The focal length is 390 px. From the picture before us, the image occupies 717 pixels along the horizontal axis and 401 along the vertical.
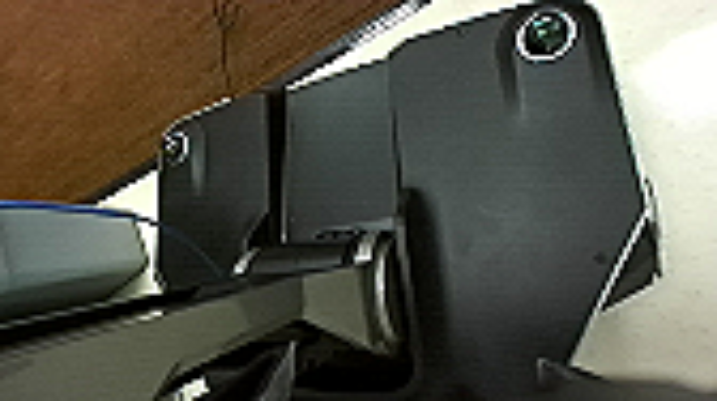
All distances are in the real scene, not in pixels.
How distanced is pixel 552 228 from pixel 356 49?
57.5cm

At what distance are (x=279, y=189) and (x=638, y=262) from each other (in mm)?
436

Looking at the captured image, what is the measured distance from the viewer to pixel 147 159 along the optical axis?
102.8cm

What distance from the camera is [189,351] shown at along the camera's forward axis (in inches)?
7.60

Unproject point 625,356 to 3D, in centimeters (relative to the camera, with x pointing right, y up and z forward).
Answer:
(40.9, -23.9, 58.9)

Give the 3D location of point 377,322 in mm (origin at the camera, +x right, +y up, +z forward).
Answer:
(18, -106, 336)

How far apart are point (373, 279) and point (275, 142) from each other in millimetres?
311

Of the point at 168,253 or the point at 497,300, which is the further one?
the point at 168,253

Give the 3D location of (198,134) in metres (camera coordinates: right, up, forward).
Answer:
(-0.254, 0.106, 0.615)

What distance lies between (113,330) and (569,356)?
1.154 feet

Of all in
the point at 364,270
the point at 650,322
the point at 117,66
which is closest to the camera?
the point at 364,270

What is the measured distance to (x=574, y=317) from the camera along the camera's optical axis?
347 millimetres

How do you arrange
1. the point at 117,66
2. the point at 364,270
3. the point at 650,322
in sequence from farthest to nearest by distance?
the point at 117,66 → the point at 650,322 → the point at 364,270

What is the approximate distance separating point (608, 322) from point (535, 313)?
328 mm

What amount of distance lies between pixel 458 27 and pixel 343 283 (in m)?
0.32

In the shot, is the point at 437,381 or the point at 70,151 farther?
the point at 70,151

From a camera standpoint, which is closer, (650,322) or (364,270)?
(364,270)

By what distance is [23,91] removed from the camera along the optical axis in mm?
1237

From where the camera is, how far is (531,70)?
0.41m

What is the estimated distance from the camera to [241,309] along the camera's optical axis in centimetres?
22.2

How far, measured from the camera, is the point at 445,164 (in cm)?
42.6

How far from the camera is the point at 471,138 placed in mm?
421

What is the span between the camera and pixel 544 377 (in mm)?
110
